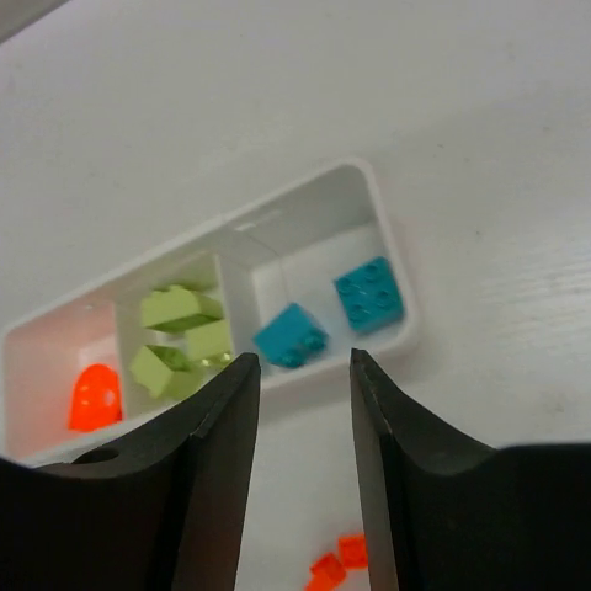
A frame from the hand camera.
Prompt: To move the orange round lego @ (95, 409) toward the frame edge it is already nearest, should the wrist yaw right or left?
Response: right

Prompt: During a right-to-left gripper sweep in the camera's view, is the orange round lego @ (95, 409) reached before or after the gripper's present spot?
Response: after

